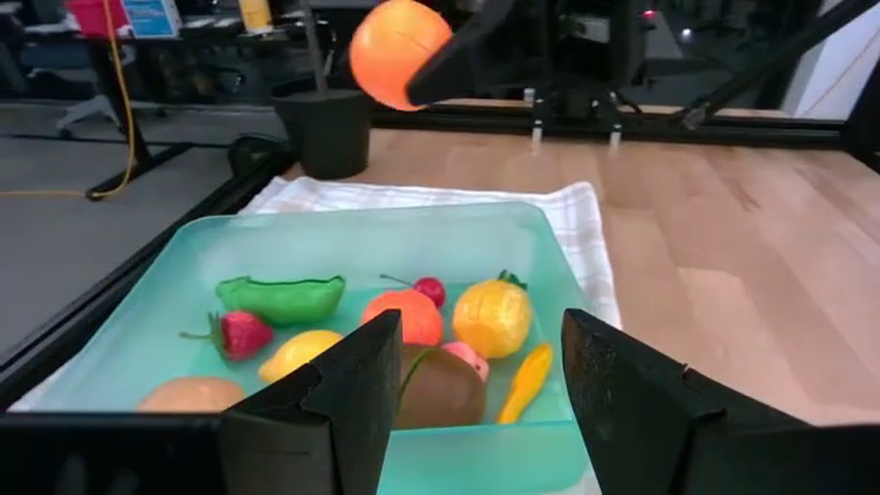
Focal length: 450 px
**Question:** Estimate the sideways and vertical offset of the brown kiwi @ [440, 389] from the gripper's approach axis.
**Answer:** Left 1.2 cm and down 8.3 cm

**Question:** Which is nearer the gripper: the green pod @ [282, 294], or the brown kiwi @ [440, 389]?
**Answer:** The brown kiwi

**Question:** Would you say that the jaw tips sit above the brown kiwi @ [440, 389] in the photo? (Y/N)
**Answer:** Y

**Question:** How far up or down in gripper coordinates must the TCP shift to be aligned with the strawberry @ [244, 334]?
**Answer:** Down 8.9 cm

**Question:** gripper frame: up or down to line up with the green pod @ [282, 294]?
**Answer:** Down

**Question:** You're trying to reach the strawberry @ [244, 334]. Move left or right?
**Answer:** Left

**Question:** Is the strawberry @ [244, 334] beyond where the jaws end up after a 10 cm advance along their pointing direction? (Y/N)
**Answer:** Y

